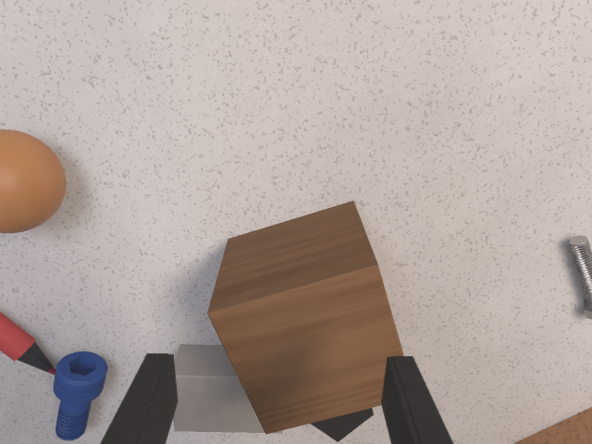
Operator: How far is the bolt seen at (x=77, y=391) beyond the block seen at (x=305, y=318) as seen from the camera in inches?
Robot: 2.5 in
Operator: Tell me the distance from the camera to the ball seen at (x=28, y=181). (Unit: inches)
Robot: 6.8 in
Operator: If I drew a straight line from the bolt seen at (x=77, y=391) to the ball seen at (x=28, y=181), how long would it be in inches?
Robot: 4.6 in
